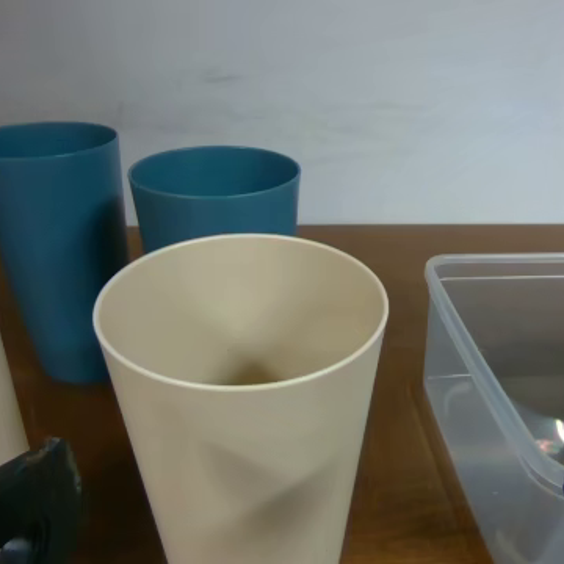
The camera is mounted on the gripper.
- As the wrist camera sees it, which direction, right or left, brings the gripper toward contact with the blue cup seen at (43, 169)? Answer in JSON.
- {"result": "left"}
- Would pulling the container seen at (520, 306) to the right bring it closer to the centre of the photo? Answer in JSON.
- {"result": "no"}
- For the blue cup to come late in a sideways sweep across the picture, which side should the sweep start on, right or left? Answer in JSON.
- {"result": "right"}
